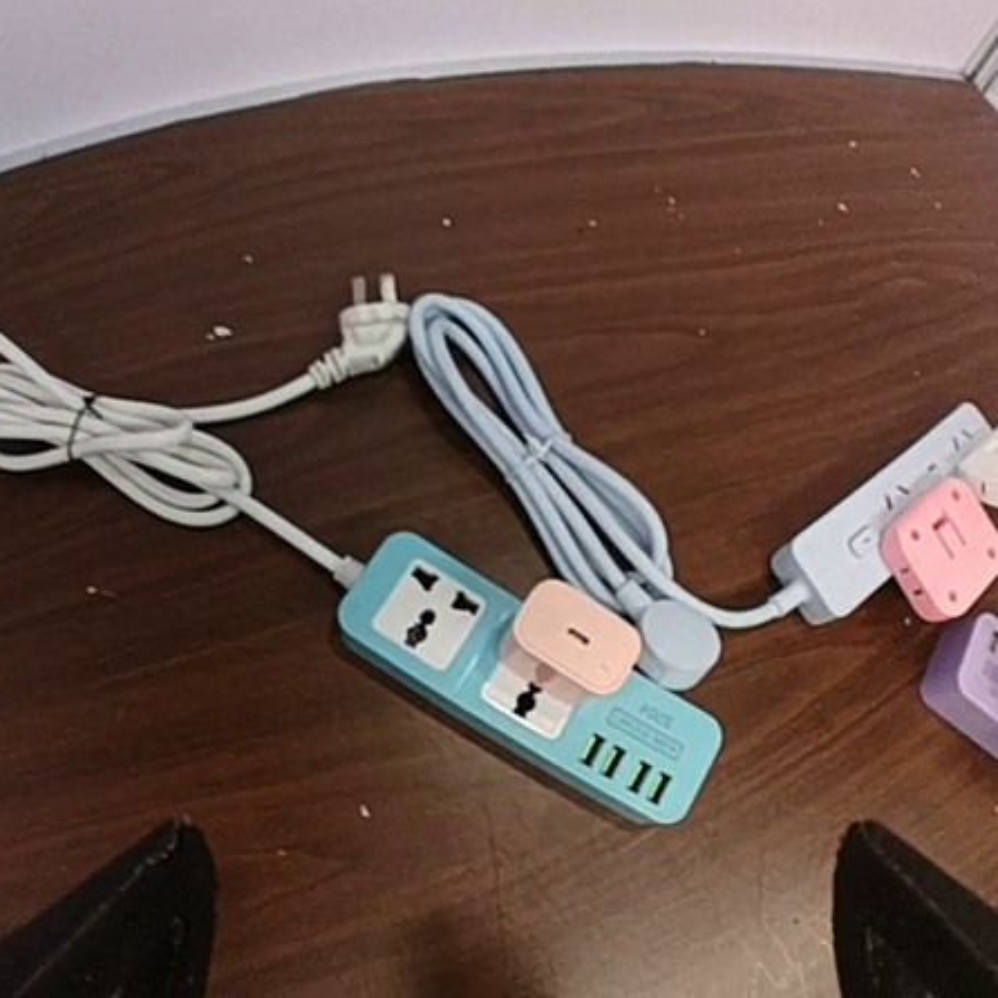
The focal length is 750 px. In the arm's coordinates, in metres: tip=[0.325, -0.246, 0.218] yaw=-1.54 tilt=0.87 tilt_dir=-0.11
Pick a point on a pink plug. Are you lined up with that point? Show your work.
Pink plug: at (940, 549)
Going straight down, the gripper lands at: (433, 831)
Gap right in the picture ≈ 0.232 m
Gap up in the picture ≈ 0.118 m
Picture right, in the arm's axes = (cos(yaw), sin(yaw)) = (cos(-1.54), sin(-1.54)) = (0.031, -1.000)
Picture up, in the arm's axes = (-sin(yaw), cos(yaw)) = (1.000, 0.031)
Move = gap right × picture right + gap up × picture up = 0.232 × (0.031, -1.000) + 0.118 × (1.000, 0.031) = (0.125, -0.228) m
Target = tip + move = (0.325, -0.246) + (0.125, -0.228) = (0.450, -0.474) m
Distance to move = √(0.125² + (-0.228)²) = 0.260 m
Lined up (within 0.02 m)? 0.260 ≥ 0.02, so no
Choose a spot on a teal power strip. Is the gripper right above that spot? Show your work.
Teal power strip: at (419, 616)
Going straight down, the gripper lands at: (433, 831)
Gap right in the picture ≈ -0.010 m
Gap up in the picture ≈ 0.082 m
Picture right, in the arm's axes = (cos(yaw), sin(yaw)) = (cos(-1.54), sin(-1.54)) = (0.031, -1.000)
Picture up, in the arm's axes = (-sin(yaw), cos(yaw)) = (1.000, 0.031)
Move = gap right × picture right + gap up × picture up = -0.010 × (0.031, -1.000) + 0.082 × (1.000, 0.031) = (0.082, 0.013) m
Target = tip + move = (0.325, -0.246) + (0.082, 0.013) = (0.407, -0.233) m
Distance to move = √(0.082² + 0.013²) = 0.083 m
Lined up (within 0.02 m)? 0.083 ≥ 0.02, so no
